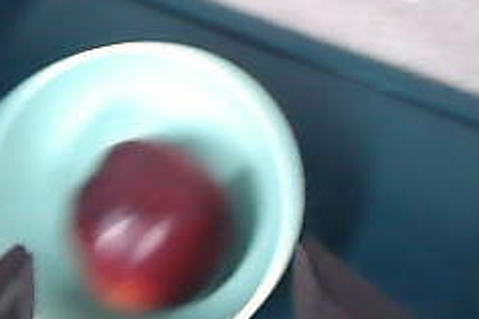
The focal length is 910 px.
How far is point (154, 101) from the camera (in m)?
0.368
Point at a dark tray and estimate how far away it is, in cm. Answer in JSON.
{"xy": [441, 188], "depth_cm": 35.7}
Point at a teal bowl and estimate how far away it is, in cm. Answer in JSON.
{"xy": [43, 140], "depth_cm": 36.2}
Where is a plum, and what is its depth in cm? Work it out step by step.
Pixel: (154, 225)
Edges: (153, 142), (153, 309)
Span in the image = 309 − 142 = 167 px
Actual span ≈ 5.9 cm
Depth = focal length × actual span / span in the image = 910 × 5.9 / 167 = 32.1 cm
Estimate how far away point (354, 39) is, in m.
0.391
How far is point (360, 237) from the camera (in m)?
0.356
